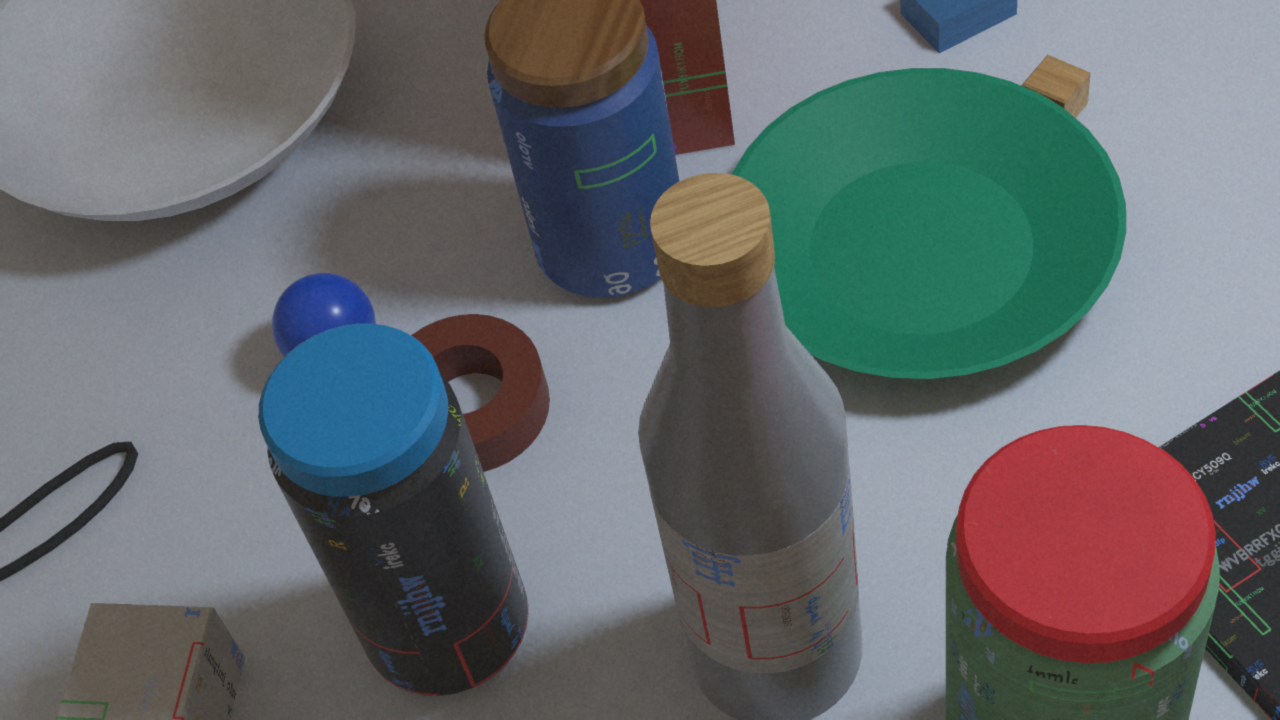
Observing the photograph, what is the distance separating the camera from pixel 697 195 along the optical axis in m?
0.492

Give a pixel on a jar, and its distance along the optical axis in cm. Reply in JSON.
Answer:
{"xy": [395, 506], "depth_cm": 57.6}

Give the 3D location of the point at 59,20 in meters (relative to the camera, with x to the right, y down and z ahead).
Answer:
(-0.260, -0.152, 0.872)

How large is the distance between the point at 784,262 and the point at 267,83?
10.12 inches

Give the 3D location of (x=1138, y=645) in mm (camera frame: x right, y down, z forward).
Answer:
(131, 75, 511)

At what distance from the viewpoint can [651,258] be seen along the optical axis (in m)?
0.754

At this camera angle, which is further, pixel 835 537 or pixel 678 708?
pixel 678 708

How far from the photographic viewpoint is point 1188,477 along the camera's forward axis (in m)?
0.531

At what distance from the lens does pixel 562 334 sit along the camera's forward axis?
0.764m

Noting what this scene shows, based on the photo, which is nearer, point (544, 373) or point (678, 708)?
point (678, 708)

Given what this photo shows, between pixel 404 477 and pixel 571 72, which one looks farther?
pixel 571 72

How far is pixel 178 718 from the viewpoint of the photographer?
642mm

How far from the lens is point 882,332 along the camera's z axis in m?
0.739

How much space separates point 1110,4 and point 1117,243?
0.151 m

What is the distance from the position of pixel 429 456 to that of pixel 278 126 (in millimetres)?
309

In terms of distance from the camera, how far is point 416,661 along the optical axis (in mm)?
651

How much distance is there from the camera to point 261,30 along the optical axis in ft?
2.868

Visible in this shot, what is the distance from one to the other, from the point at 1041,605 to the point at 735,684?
0.488ft
